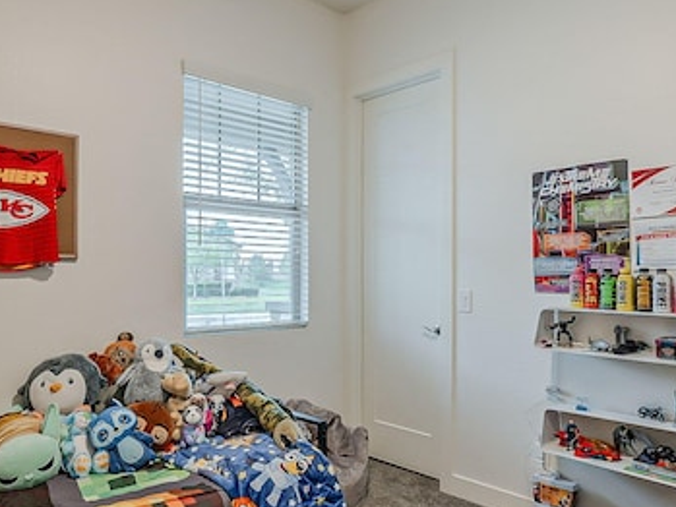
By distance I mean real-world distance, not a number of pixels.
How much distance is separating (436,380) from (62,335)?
2060 mm

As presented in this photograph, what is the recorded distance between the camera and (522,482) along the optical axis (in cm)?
282

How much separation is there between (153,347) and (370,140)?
2.05 m

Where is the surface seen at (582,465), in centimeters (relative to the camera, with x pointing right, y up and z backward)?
(117, -102, -262)

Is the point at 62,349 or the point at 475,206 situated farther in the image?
the point at 475,206

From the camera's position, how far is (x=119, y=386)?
8.00 ft

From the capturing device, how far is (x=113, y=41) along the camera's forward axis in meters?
2.80

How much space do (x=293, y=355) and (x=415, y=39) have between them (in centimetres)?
210

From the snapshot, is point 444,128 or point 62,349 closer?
point 62,349

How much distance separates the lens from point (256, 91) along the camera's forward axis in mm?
3390

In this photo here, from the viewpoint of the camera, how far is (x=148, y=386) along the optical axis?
2.39m

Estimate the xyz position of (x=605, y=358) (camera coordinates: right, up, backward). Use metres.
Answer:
(1.23, -0.49, -2.56)

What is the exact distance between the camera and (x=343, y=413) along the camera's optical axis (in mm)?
3818

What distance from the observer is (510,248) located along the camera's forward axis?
2.93 metres

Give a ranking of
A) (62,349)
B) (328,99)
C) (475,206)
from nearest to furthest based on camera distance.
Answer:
(62,349) < (475,206) < (328,99)

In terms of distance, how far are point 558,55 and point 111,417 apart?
265 cm

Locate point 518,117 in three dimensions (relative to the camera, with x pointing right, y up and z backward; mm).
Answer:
(935, 704, -2936)

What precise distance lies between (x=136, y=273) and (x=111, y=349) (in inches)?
16.6

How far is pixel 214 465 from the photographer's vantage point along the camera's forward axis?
83.6 inches

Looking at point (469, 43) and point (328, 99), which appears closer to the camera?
point (469, 43)

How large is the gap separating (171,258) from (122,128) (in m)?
0.71

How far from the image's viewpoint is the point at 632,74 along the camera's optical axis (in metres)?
2.54

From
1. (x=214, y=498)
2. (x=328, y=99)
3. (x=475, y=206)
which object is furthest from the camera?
(x=328, y=99)
